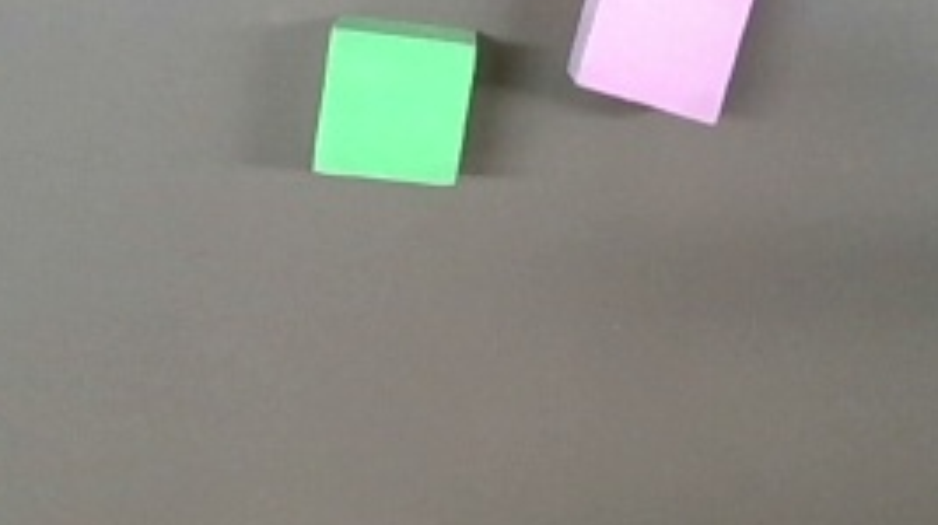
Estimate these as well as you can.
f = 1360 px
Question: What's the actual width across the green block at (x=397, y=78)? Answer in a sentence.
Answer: The true width of the green block at (x=397, y=78) is 5.8 cm.

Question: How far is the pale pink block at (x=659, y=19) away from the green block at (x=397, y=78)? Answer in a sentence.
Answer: The estimated distance from the green block at (x=397, y=78) to the pale pink block at (x=659, y=19) is 10.8 cm.

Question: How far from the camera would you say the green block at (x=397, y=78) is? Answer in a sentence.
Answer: Seen from the camera, the green block at (x=397, y=78) lies at a depth of 55.1 cm.

